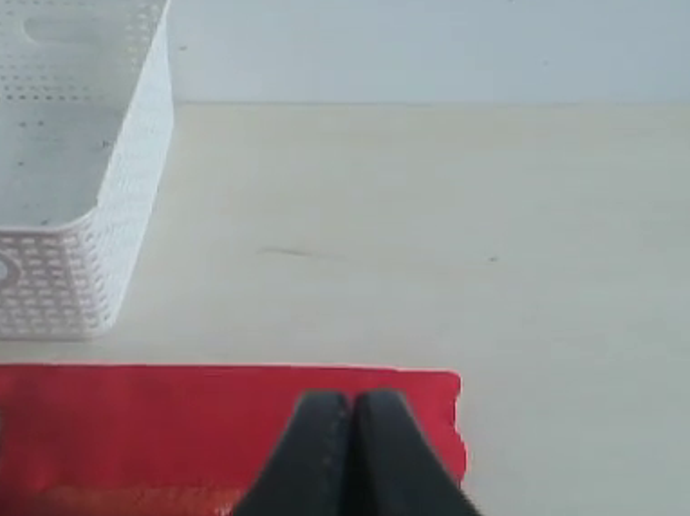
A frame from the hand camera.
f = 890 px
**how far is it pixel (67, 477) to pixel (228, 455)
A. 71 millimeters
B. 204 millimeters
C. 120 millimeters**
A

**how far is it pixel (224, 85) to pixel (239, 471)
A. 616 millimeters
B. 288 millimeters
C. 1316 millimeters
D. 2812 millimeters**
B

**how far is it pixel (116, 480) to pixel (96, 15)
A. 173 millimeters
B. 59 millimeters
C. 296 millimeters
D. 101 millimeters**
C

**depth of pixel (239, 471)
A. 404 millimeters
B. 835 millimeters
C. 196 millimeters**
A

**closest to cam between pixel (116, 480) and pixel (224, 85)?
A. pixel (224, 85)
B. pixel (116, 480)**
B

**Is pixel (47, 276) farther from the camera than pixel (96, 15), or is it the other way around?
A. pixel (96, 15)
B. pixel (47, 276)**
A

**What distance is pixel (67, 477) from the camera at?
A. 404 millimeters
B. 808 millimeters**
A

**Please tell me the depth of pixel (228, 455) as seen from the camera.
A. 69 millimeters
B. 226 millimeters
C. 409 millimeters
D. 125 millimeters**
C

